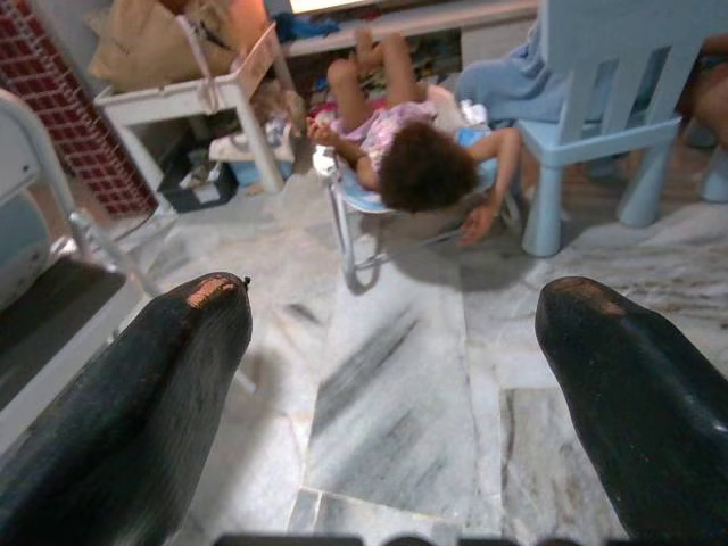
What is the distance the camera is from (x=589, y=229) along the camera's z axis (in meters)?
1.14

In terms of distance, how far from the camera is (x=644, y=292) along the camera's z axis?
3.188ft

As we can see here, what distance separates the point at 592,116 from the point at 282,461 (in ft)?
2.93

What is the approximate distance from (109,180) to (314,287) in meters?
0.88

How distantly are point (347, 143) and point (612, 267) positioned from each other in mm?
664

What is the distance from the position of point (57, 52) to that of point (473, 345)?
4.519 feet

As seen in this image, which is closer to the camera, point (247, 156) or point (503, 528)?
point (503, 528)

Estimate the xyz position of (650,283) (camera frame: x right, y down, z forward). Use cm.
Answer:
(60.2, 2.7, 98.6)

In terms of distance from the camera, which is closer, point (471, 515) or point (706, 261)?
point (471, 515)

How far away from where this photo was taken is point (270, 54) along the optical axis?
5.083 ft

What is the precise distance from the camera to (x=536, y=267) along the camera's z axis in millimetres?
1085

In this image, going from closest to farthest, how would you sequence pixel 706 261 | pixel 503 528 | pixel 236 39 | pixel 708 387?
pixel 708 387 → pixel 503 528 → pixel 706 261 → pixel 236 39

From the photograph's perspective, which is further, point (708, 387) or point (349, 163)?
point (349, 163)

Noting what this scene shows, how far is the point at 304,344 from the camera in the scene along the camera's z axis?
107.1 cm

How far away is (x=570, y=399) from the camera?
0.09m

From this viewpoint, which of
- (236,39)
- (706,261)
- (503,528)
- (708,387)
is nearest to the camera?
(708,387)

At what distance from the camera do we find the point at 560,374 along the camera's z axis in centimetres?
9.8

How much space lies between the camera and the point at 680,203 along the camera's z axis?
113.7cm

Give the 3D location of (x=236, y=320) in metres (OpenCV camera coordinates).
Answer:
(-0.026, 0.010, 0.090)

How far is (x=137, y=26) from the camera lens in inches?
47.06

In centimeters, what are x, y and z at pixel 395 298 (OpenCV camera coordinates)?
(6.6, 6.6, 111.2)

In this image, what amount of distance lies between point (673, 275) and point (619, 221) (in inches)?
7.92

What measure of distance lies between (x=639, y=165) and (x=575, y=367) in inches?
43.69
